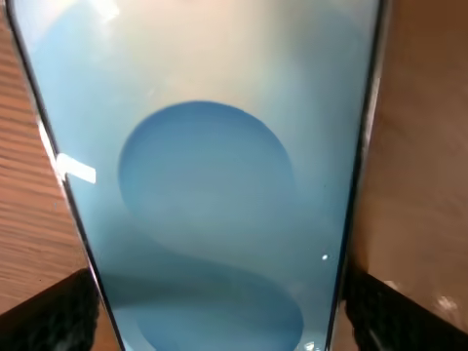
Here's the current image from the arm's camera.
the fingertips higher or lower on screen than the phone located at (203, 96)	lower
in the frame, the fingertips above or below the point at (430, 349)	above
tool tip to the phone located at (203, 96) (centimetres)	5.8
